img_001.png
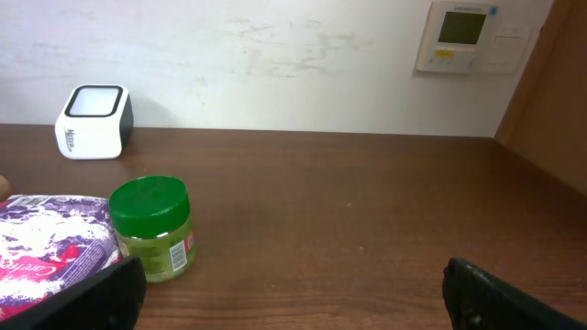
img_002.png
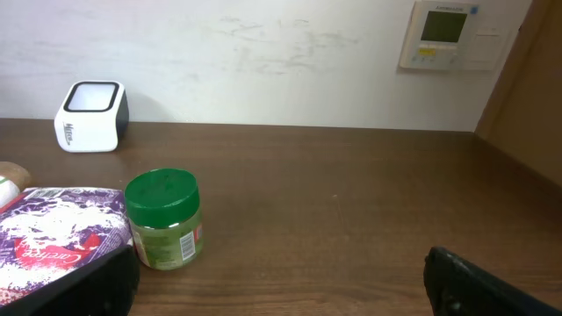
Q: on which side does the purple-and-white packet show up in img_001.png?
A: left
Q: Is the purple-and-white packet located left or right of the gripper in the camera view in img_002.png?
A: left
